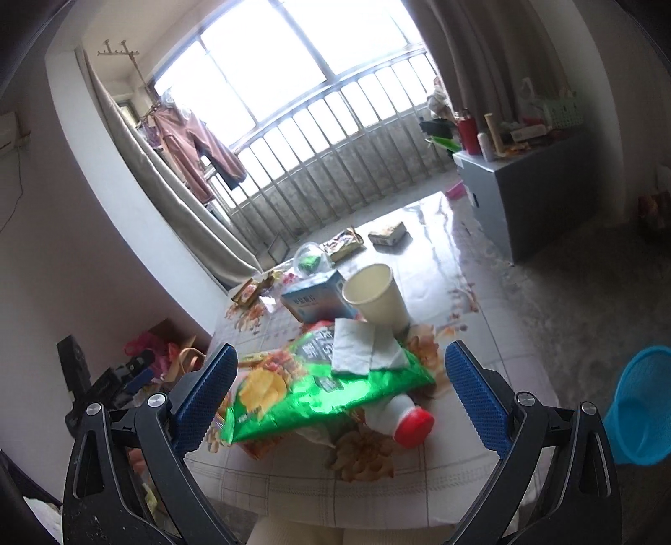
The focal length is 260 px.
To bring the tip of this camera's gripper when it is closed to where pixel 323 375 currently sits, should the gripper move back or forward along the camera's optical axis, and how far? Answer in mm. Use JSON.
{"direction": "forward", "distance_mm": 106}

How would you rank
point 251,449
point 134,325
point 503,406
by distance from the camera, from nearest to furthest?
point 503,406, point 251,449, point 134,325

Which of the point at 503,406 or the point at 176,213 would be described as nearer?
the point at 503,406

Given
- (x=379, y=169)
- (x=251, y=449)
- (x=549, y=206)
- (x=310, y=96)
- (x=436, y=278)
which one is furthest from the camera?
(x=379, y=169)

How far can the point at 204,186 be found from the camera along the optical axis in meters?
1.480

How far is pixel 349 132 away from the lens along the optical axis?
1828mm

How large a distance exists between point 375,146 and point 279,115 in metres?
0.823

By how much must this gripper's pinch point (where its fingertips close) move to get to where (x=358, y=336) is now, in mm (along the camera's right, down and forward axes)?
(16, 34, 162)

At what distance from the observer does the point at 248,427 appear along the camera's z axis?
0.598 feet

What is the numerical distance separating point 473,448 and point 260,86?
246.4 centimetres

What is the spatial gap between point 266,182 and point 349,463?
2235 millimetres

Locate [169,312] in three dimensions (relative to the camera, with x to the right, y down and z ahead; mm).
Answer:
(-856, 182, 1041)

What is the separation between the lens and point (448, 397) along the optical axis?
230 millimetres

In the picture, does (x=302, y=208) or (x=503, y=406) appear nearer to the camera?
(x=503, y=406)

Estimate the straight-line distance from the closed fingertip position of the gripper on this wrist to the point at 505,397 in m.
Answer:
0.083

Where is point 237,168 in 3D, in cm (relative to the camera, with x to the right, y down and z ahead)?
(-86.9, -87.0, 183.9)

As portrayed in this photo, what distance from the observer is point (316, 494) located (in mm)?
207

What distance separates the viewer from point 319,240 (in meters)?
2.129

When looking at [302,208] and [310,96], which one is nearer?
[310,96]

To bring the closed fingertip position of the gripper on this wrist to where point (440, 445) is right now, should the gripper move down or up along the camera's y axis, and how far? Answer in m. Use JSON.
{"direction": "down", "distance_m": 0.127}

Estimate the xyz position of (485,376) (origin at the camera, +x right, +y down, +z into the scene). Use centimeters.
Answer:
(5.1, 3.7, 7.8)

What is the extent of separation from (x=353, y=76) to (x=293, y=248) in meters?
1.577

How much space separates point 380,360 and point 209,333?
113.4cm

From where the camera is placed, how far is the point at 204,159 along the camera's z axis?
70.44 inches

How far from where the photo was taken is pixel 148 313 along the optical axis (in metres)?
1.019

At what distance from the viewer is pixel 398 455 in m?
0.209

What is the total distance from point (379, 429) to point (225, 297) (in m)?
1.331
